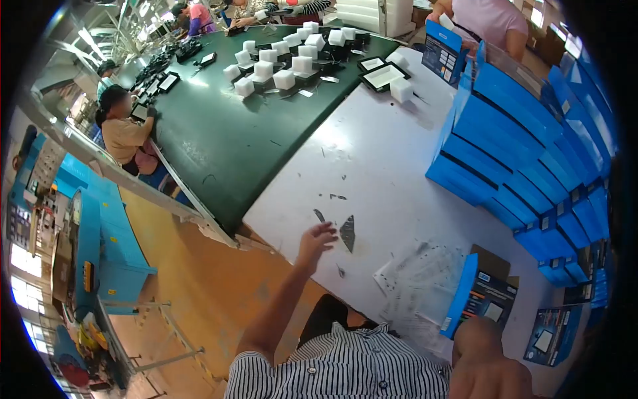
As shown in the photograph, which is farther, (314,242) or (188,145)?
(188,145)

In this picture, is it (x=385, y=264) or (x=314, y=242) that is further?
(x=385, y=264)

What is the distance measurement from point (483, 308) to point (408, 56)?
107.7cm

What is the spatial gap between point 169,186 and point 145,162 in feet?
1.068

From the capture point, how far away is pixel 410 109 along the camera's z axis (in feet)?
2.078

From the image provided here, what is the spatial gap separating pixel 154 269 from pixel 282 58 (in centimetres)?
206.3

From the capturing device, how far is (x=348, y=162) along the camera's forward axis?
62.1cm

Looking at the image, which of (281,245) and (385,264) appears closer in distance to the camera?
(385,264)

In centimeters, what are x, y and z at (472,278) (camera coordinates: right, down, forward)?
(40.6, 19.2, 37.6)

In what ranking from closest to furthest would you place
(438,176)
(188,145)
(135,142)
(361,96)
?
(438,176)
(361,96)
(188,145)
(135,142)

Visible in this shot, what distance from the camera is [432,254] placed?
1.519ft

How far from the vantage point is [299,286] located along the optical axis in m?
0.385

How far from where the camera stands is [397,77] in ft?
2.053

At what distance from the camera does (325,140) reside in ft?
2.155

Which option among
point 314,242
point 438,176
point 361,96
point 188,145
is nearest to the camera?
point 314,242

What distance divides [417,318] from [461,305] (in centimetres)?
12.3

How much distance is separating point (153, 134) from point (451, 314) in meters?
1.674

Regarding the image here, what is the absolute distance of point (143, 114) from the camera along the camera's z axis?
39.50 inches

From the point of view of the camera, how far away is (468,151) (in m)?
0.366

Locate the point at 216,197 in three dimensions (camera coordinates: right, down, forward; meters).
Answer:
(-0.345, -0.021, 0.671)

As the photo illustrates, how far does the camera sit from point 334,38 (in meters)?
0.743

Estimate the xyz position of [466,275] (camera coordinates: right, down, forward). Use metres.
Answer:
(0.410, 0.194, 0.407)

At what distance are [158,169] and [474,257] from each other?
5.996 ft
